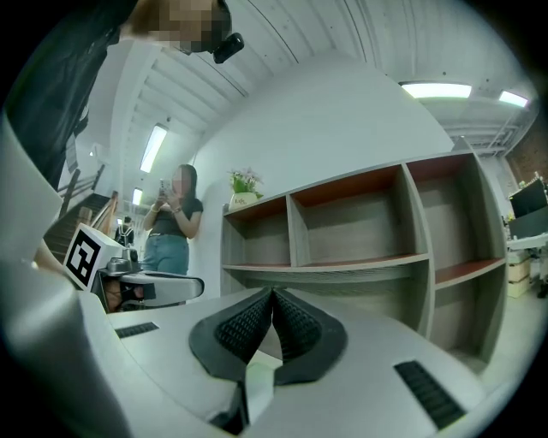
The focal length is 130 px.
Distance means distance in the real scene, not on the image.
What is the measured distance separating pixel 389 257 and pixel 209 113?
2.208 meters

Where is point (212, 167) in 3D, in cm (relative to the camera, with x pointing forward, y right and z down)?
(102.4, -54.3, -46.2)

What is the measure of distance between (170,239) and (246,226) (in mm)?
516

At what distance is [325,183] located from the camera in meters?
0.314

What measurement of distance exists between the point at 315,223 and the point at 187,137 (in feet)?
6.956

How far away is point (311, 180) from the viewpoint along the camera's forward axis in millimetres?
487

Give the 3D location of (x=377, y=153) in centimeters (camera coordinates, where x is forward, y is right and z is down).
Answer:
(36.3, 36.9, -23.9)

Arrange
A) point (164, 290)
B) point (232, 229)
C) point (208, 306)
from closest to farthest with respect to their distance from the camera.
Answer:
point (208, 306) → point (164, 290) → point (232, 229)

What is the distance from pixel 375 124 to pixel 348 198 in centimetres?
36.6

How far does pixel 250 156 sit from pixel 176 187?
0.596 metres

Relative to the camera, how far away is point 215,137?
123.1cm

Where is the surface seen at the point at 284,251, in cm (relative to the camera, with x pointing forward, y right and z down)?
(47.9, 3.8, 12.2)

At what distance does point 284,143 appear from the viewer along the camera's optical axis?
2.029 feet

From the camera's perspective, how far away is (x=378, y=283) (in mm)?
289

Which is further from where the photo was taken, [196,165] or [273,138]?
[196,165]

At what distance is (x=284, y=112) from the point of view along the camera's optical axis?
2.272 ft

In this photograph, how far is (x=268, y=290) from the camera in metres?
0.104

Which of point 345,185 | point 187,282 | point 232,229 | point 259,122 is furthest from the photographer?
point 259,122

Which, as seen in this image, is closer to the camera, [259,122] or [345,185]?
[345,185]

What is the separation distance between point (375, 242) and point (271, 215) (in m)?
0.388

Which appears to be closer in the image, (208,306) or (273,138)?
(208,306)

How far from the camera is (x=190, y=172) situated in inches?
34.89

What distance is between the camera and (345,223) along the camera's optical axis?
38.8 centimetres
